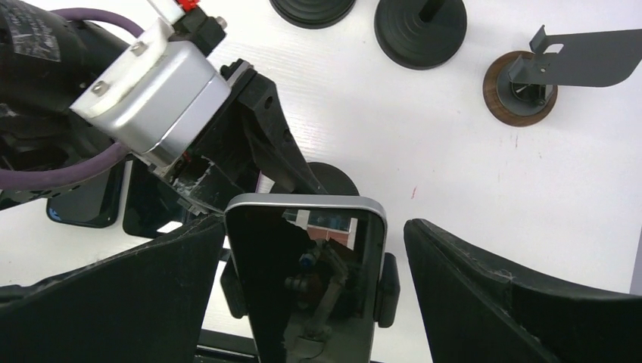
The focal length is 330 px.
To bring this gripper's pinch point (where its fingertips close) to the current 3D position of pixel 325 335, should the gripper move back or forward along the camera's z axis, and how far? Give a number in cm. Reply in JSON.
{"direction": "forward", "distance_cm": 2.7}

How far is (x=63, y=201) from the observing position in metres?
0.368

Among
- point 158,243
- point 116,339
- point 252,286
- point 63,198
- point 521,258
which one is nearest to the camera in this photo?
point 116,339

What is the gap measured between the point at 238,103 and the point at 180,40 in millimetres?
60

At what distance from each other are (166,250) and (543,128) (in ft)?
1.521

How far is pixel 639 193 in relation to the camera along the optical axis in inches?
16.43

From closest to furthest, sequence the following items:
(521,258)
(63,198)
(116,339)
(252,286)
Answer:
(116,339), (252,286), (63,198), (521,258)

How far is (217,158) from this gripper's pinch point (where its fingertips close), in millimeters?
64

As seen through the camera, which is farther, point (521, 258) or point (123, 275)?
point (521, 258)

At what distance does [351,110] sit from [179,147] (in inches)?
11.85

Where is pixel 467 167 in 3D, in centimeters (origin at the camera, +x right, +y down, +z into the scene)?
(18.5, -1.6, 40.5)

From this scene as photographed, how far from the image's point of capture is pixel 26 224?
0.375 m

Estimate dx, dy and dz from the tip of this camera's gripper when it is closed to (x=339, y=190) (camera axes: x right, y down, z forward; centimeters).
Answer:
(2.7, -0.7, 23.6)

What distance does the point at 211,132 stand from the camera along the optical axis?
164 millimetres

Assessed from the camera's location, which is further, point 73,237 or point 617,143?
point 617,143

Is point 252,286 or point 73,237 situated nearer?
point 252,286

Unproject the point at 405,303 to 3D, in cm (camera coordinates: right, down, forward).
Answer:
(10.7, 15.2, 40.0)

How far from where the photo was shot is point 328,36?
1.299 ft

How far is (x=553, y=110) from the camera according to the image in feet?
1.348

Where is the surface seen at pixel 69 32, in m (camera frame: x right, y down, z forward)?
(-0.122, -0.072, 0.158)

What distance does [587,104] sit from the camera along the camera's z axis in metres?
0.414

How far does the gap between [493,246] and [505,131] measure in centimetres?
14.4

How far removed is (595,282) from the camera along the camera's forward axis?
41.4 cm

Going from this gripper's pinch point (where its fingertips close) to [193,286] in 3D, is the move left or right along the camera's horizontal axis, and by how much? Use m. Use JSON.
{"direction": "left", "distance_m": 0.041}

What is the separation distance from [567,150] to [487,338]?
1.443 ft

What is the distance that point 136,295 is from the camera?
77 mm

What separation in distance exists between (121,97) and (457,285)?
12.1 cm
